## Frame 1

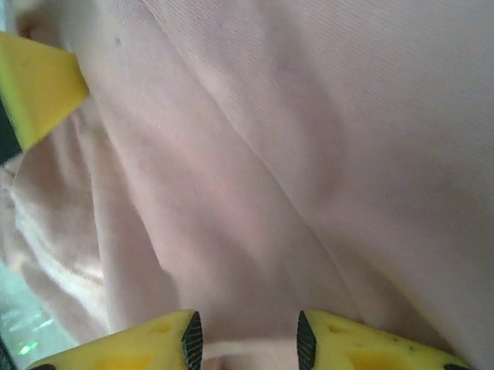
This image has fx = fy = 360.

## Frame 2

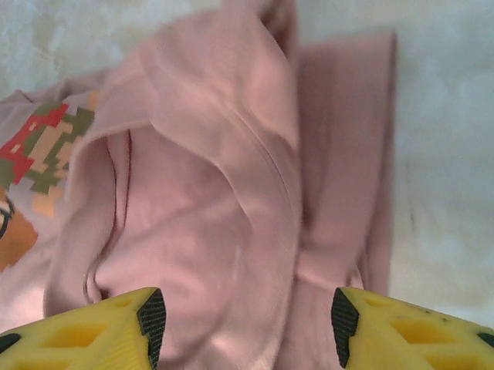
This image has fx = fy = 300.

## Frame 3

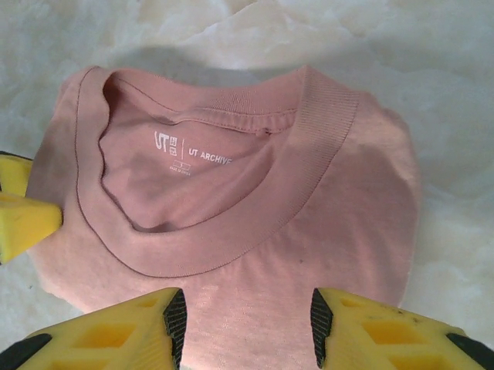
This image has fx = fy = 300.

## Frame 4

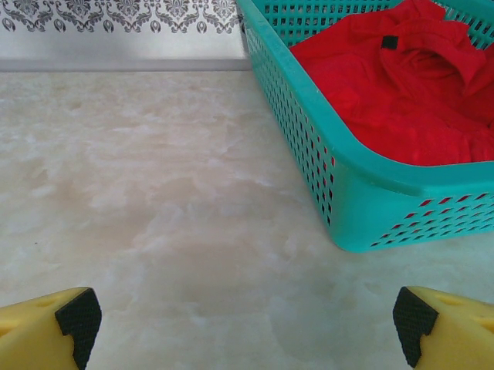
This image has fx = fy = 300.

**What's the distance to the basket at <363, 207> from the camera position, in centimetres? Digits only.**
15.3

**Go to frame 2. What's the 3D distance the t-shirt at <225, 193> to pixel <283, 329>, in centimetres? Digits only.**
7.0

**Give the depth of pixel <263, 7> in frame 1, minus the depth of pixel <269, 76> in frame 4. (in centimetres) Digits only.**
-19.7

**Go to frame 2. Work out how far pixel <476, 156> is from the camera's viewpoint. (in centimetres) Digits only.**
13.2

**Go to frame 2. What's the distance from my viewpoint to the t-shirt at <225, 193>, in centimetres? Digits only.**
15.3

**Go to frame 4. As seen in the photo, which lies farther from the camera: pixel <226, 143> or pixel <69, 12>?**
pixel <69, 12>

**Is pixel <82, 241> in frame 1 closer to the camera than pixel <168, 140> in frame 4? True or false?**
true

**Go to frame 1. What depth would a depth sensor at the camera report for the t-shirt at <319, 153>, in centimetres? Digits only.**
7.9

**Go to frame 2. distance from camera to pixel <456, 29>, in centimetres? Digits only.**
13.9

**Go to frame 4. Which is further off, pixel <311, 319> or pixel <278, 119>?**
pixel <278, 119>

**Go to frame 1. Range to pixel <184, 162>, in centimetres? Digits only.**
10.7

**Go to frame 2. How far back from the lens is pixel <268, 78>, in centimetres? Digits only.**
11.7

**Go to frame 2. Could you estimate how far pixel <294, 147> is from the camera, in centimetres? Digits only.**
14.0

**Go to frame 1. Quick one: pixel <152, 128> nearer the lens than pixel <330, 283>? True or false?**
false

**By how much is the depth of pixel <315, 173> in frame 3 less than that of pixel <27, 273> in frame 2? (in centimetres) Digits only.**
4.2

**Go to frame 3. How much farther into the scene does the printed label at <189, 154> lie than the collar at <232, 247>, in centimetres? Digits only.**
2.8

